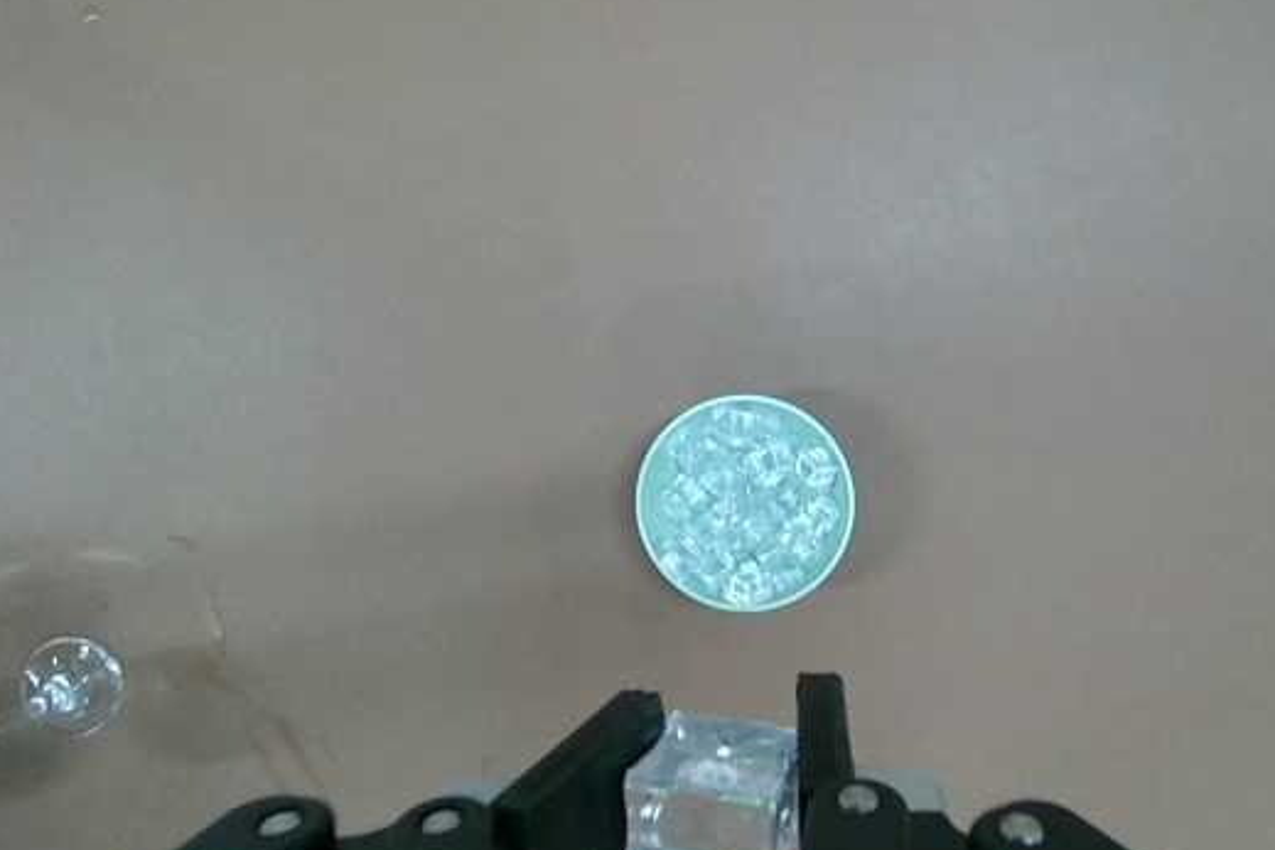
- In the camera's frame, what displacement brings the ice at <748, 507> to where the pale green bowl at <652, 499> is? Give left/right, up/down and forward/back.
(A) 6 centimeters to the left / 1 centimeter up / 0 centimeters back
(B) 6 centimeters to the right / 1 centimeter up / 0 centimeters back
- A
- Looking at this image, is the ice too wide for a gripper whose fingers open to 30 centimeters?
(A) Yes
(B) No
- B
